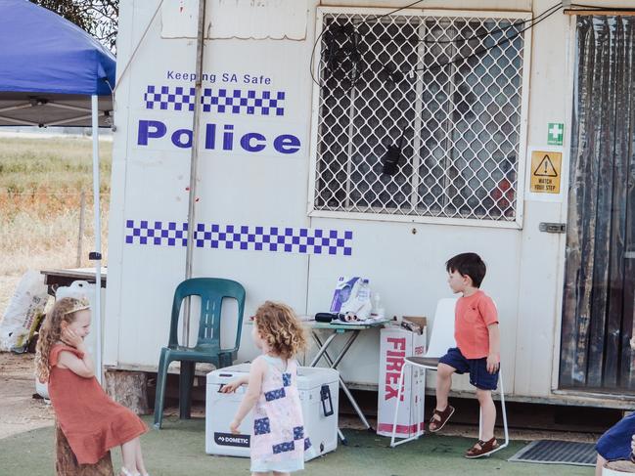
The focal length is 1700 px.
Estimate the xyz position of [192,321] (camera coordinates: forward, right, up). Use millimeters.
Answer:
(10625, -782, -519)

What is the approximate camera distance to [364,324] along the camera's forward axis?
9608mm

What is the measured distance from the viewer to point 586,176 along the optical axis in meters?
10.1

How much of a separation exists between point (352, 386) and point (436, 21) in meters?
2.27

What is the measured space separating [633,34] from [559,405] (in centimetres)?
227

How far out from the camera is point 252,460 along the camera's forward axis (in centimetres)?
693

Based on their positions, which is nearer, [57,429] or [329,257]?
[57,429]

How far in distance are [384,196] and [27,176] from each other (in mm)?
27184

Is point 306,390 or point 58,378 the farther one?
point 306,390

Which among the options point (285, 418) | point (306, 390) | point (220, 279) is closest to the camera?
point (285, 418)

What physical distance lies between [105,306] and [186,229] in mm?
852

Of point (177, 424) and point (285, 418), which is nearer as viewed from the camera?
point (285, 418)

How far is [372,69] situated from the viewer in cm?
1039

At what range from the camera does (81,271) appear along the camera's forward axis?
13.6 meters

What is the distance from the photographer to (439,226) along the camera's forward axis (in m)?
10.2

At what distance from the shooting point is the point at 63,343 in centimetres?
740

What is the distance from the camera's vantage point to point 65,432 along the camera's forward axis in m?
7.37

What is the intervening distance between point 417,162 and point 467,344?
1.50 metres

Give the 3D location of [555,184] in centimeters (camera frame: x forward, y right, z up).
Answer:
(1005, 141, 32)

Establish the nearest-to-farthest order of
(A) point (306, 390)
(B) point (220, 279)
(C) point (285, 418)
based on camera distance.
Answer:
(C) point (285, 418), (A) point (306, 390), (B) point (220, 279)

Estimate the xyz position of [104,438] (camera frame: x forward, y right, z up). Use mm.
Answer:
(7383, -926, -871)

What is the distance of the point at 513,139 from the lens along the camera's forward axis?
10180mm

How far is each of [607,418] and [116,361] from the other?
3.11 meters
